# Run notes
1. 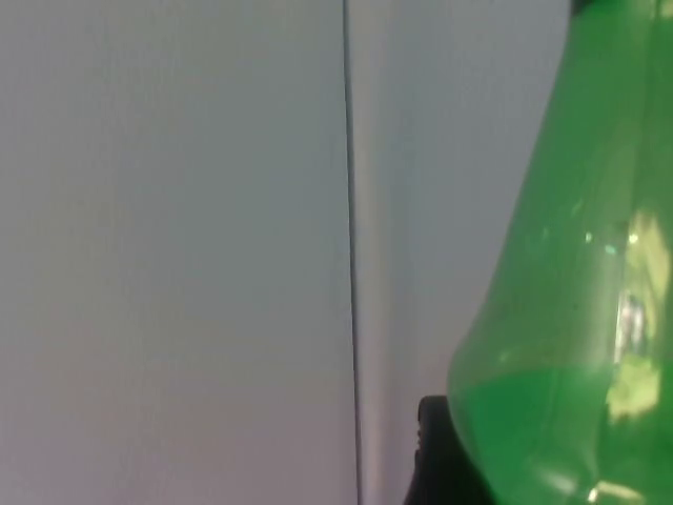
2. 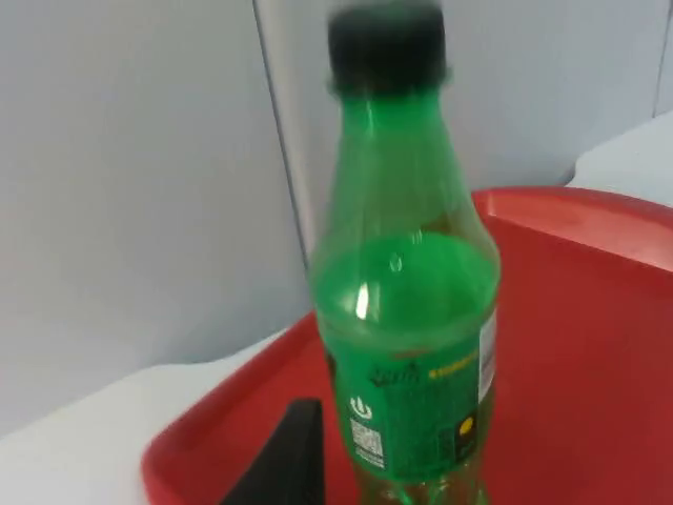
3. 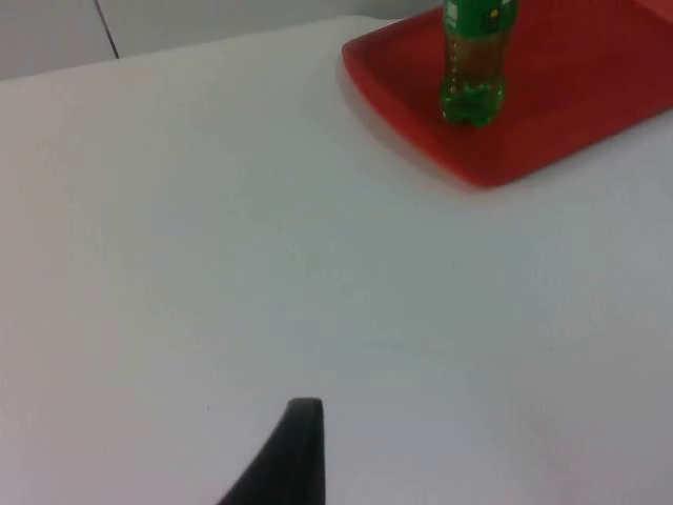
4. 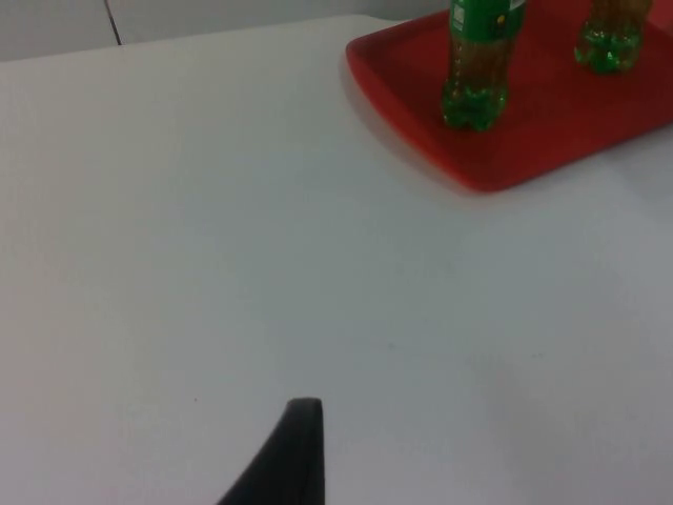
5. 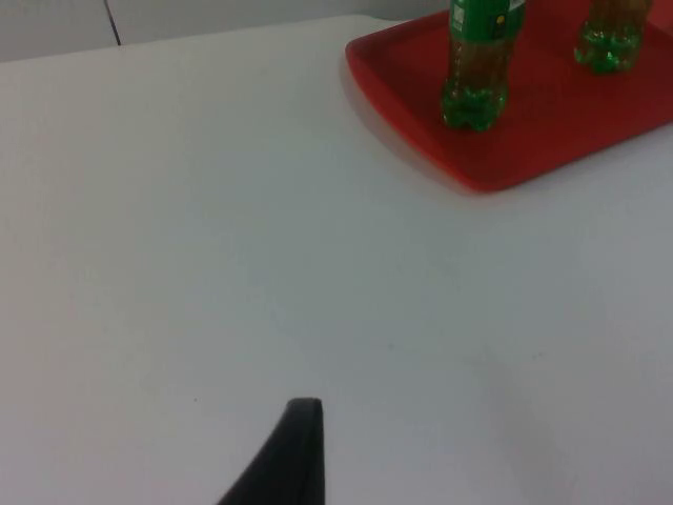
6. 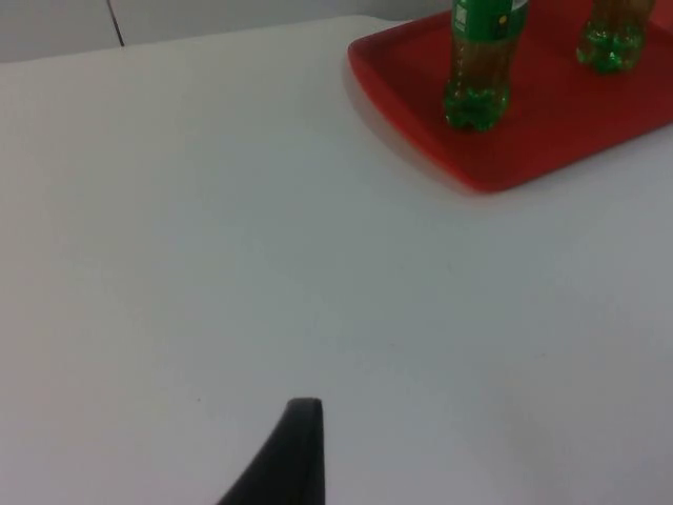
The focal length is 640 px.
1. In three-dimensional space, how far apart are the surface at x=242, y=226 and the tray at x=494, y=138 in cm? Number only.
24.9
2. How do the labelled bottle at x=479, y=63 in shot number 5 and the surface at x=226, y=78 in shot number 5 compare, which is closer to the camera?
labelled bottle at x=479, y=63 in shot number 5
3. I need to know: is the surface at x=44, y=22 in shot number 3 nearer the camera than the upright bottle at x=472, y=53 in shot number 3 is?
no
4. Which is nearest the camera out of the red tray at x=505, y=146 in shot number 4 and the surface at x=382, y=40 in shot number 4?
red tray at x=505, y=146 in shot number 4
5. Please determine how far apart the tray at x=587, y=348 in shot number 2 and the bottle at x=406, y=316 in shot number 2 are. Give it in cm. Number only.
25.1
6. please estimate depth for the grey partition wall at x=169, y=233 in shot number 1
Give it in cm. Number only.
23.0
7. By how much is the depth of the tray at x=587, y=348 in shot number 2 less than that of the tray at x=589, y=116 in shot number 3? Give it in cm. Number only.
20.5
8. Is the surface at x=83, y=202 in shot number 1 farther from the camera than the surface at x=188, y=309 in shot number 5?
no
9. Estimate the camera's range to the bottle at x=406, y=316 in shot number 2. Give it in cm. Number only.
18.9
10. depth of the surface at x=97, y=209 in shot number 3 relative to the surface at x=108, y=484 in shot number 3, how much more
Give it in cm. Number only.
16.3
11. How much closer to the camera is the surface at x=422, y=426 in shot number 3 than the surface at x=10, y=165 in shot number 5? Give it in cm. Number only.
17.6
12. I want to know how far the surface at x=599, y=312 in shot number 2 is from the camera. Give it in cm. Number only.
42.4
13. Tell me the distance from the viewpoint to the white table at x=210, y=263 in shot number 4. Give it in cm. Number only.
52.0
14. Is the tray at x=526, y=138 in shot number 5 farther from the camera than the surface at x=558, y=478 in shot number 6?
yes
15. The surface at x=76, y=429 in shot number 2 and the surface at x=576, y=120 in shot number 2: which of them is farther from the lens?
surface at x=576, y=120 in shot number 2
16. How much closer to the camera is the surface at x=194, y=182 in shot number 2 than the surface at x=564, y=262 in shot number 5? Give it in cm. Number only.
12.2
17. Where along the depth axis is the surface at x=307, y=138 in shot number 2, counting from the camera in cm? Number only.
41.6
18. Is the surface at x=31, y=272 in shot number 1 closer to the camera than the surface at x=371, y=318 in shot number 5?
yes
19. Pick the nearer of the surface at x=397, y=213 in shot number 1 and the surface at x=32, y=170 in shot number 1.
surface at x=32, y=170 in shot number 1
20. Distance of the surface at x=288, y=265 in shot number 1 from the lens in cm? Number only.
26.0
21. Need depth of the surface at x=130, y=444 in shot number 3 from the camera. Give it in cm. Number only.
43.2
